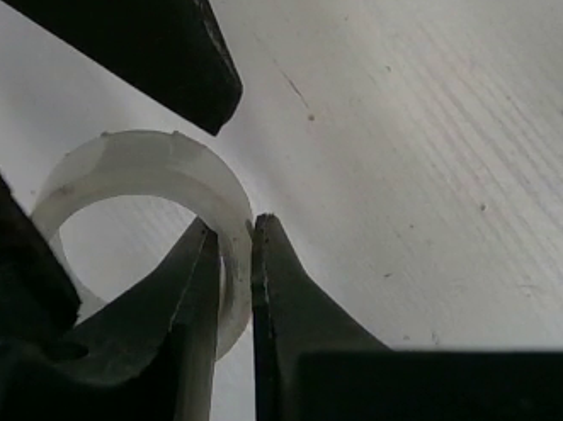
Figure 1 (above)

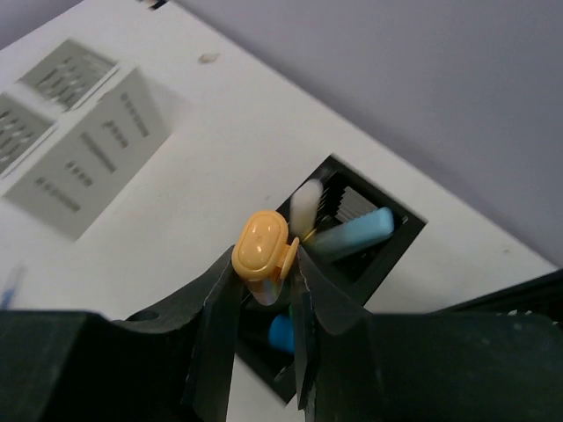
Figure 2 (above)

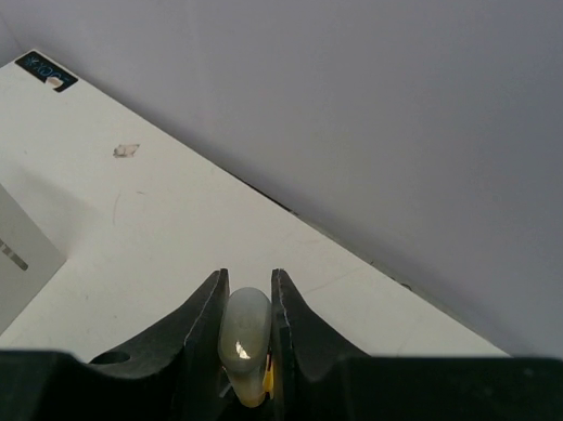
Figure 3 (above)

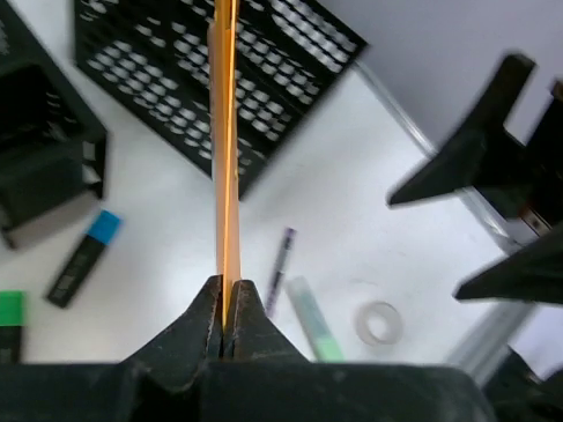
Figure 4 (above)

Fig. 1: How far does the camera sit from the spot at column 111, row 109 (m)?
0.271 metres
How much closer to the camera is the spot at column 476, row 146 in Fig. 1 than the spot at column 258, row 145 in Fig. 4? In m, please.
0.317 metres
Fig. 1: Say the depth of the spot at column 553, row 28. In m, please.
0.241 metres
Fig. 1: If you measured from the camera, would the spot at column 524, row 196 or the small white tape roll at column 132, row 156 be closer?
the small white tape roll at column 132, row 156
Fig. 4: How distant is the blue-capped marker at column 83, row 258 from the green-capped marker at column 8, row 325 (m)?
0.088 metres
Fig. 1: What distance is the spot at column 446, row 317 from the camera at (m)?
0.254 metres
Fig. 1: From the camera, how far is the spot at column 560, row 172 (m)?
0.244 metres
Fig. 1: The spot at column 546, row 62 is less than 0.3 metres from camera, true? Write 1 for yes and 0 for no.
1
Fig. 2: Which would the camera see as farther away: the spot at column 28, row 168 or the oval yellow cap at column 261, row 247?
the spot at column 28, row 168
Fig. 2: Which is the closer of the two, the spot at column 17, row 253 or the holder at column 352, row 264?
the holder at column 352, row 264
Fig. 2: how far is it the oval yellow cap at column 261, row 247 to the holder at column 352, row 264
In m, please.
0.195 metres
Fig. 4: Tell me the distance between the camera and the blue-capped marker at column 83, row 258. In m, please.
0.424 metres
